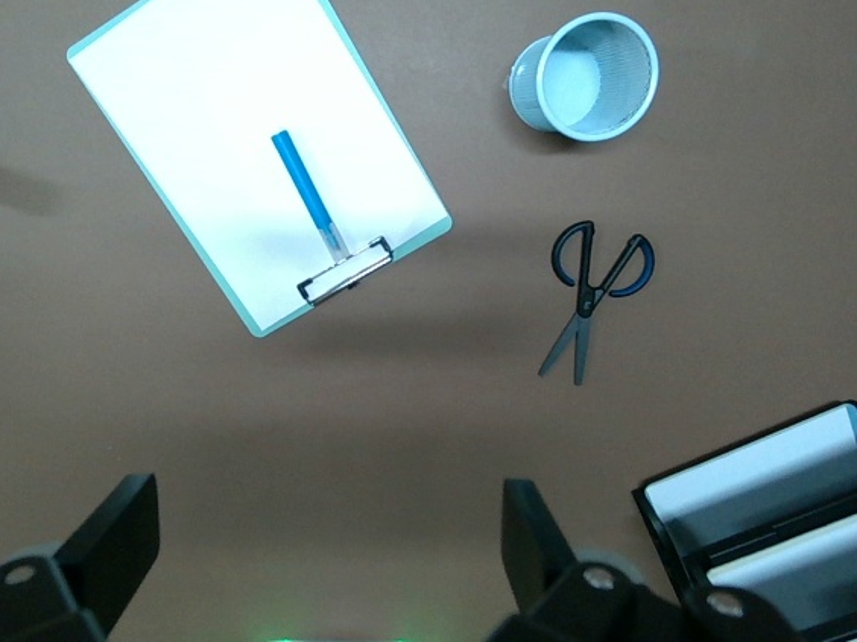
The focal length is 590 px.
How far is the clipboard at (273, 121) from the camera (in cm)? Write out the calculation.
Physical span ~ 22.0 cm
Edges: (156, 190), (365, 69)
Span in pixels = sqrt((365 - 156)**2 + (190 - 69)**2) = 241 px
Distance = focal length * physical span / span in pixels = 590 * 22.0 / 241 = 53.9 cm
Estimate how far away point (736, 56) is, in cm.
51.5
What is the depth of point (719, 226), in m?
0.552
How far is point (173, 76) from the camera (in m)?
0.518
